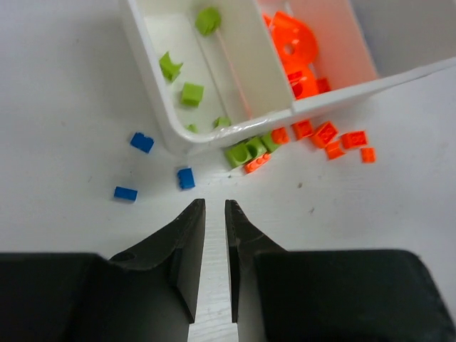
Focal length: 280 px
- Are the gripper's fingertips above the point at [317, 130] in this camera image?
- No.
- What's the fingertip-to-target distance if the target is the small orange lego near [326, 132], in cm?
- 16.5 cm.
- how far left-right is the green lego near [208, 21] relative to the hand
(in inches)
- Left 0.5 in.
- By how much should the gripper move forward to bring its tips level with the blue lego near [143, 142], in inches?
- 2.9 in.
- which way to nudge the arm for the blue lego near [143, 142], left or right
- Left.
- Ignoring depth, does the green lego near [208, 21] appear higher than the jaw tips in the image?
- Yes.
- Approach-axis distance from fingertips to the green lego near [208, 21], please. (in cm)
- 17.2 cm.
